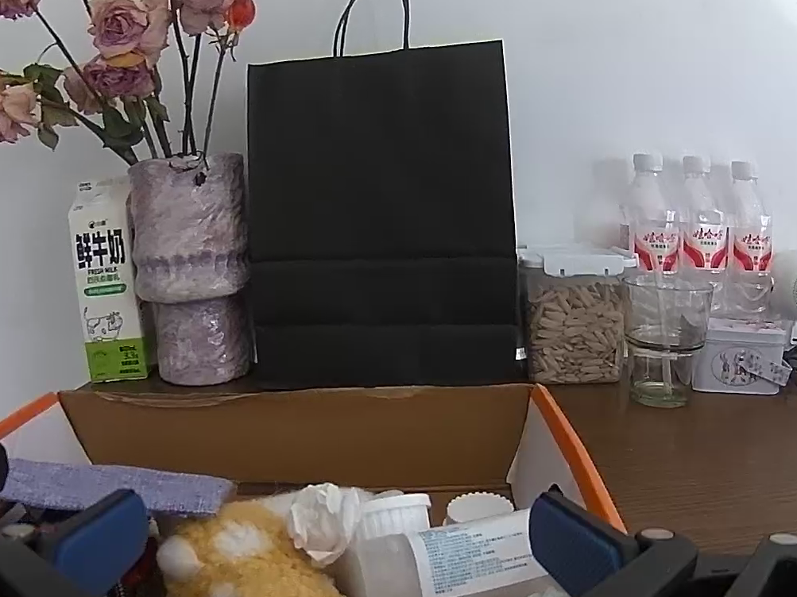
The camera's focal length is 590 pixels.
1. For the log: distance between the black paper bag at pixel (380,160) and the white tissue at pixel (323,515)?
38.9 centimeters.
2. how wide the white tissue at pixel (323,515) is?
2.7 centimeters.
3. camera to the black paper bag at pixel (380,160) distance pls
52.1 centimeters.
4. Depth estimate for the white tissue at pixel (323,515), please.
21.6 centimeters.
